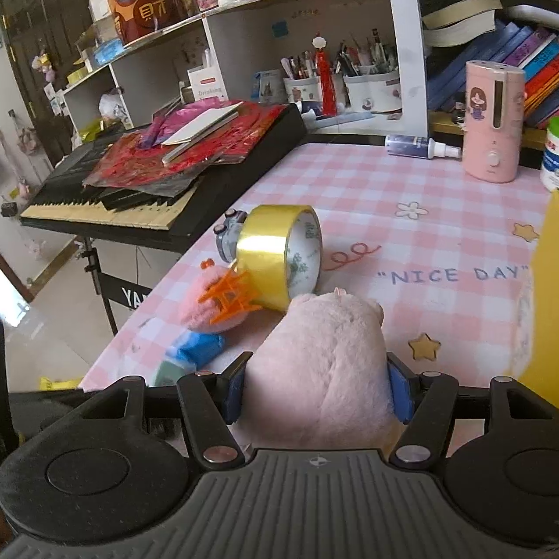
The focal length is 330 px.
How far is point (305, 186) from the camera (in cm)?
45.2
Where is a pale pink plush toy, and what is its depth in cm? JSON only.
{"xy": [324, 367], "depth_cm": 11.2}
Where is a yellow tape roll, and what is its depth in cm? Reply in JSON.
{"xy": [274, 252], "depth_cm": 23.9}
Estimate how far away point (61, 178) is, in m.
0.725
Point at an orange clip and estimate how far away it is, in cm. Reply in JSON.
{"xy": [229, 297], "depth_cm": 24.1}
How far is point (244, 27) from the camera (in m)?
0.591
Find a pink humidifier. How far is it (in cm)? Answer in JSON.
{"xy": [495, 122], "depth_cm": 33.3}
